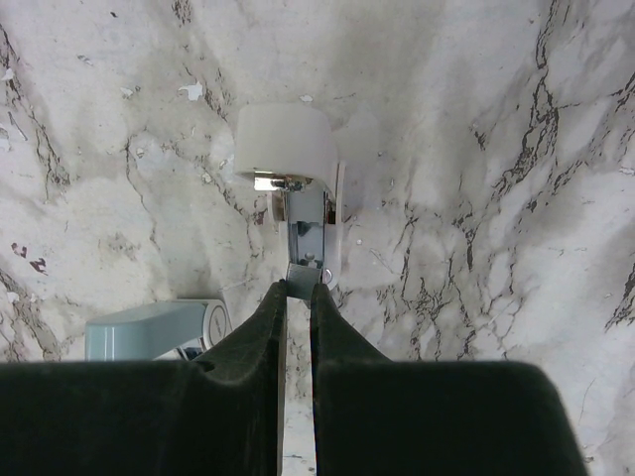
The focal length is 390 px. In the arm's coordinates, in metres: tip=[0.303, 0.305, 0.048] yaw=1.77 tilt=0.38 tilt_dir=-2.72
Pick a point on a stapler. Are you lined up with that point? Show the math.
Stapler: at (288, 149)
Where the gripper would land: (305, 291)
Offset right in the image: about 0.004 m
Offset up in the image: about 0.066 m
Image right, in the arm's axes = (cos(yaw), sin(yaw)) = (cos(1.77), sin(1.77)) = (-0.198, 0.980)
Image up, in the arm's axes = (-sin(yaw), cos(yaw)) = (-0.980, -0.198)
Move = offset right * image right + offset up * image up = 0.004 * (-0.198, 0.980) + 0.066 * (-0.980, -0.198) = (-0.065, -0.009) m
Goal = tip + move = (0.303, 0.305) + (-0.065, -0.009) = (0.238, 0.296) m
Length of the move = sqrt((-0.065)^2 + (-0.009)^2) = 0.066 m
Lined up (within 0.02 m)? 0.066 >= 0.02, so no
